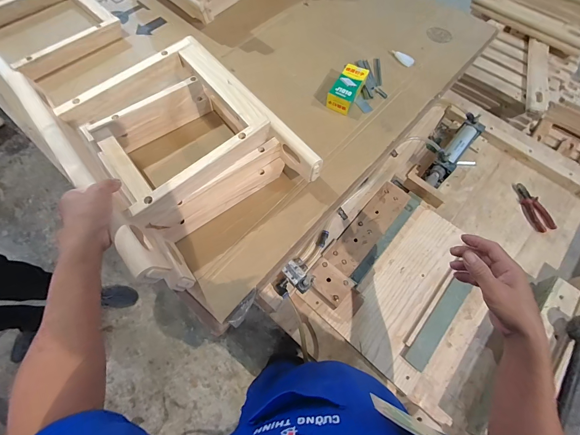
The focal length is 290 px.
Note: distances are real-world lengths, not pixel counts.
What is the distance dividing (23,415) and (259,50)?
2.932ft

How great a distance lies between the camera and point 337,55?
83.5cm

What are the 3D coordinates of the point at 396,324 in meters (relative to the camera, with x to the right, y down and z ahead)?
(0.257, 0.253, 0.676)

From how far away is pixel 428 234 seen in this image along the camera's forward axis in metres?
0.76

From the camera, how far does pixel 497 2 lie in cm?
112.5

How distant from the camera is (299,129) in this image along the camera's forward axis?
750 millimetres

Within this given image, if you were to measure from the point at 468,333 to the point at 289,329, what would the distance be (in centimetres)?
43.7

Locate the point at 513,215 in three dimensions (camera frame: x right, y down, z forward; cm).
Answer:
(65.0, -0.6, 78.8)

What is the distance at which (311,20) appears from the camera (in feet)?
2.90

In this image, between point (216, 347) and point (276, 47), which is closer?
point (276, 47)

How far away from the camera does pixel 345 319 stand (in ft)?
2.25

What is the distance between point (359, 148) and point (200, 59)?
40.6cm

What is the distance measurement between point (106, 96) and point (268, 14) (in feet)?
2.00

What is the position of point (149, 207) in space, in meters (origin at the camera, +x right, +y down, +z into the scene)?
(-0.231, -0.018, 0.493)

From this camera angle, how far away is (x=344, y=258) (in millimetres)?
689

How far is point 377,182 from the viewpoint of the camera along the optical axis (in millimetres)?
759

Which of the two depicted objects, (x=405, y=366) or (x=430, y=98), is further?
(x=430, y=98)

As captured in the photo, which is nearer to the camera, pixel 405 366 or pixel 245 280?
pixel 245 280

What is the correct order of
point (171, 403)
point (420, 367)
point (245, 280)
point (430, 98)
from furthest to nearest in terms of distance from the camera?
point (171, 403), point (430, 98), point (420, 367), point (245, 280)

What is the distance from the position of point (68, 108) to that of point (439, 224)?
891mm

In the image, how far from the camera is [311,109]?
761 mm

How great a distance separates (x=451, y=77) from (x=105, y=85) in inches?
33.74

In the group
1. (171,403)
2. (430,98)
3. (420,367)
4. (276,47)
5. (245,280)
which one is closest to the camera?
(245,280)
